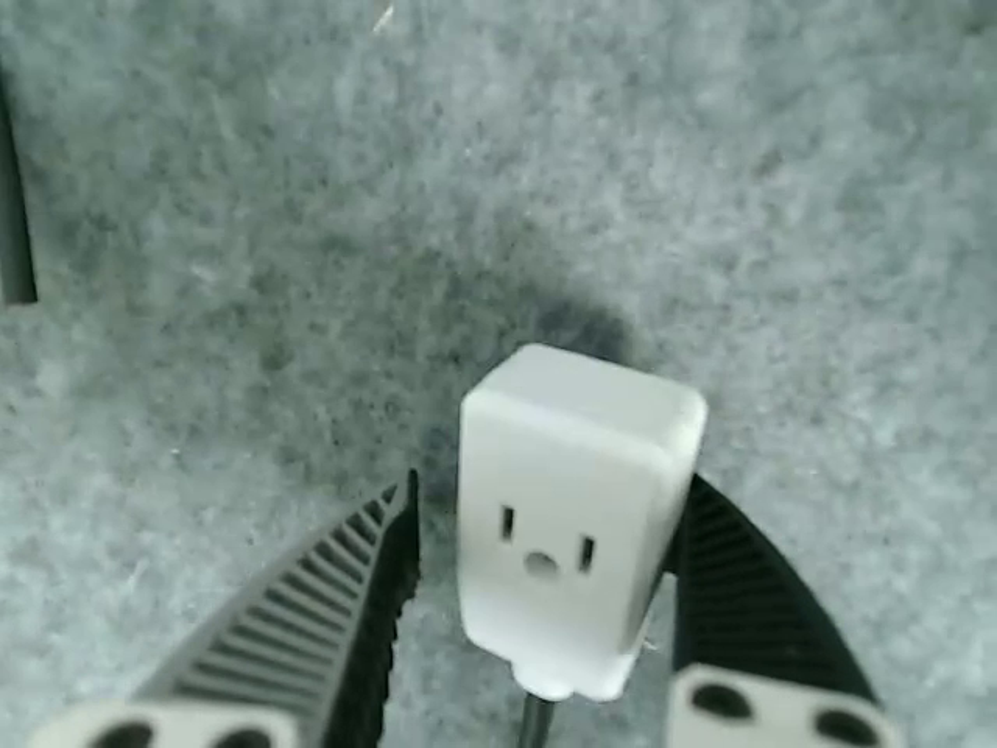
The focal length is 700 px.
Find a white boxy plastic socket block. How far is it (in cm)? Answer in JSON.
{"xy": [580, 444], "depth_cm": 8.9}
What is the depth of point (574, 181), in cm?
10.6
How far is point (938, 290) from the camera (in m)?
0.111
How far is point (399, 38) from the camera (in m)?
0.101
